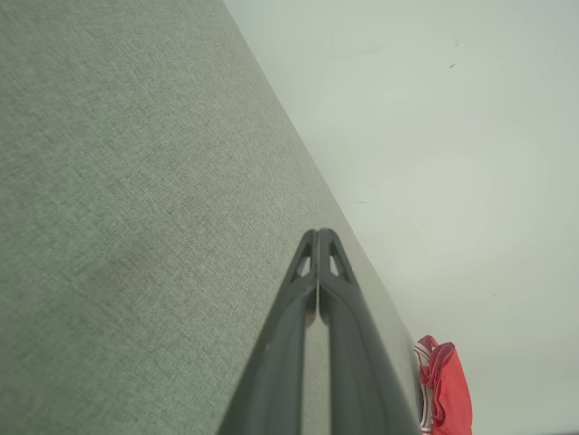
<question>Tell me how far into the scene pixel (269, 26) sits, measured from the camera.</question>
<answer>504 millimetres</answer>
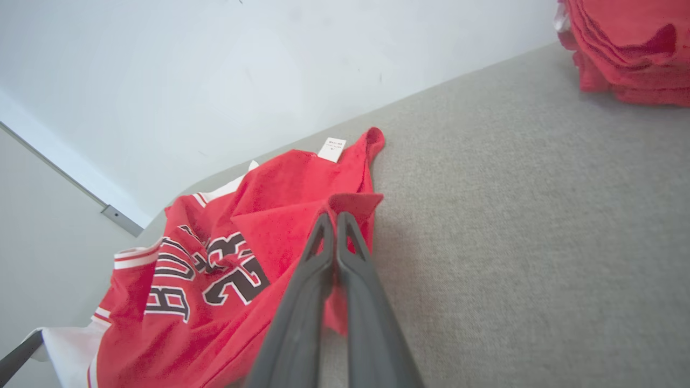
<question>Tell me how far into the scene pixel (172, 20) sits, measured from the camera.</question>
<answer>558 millimetres</answer>
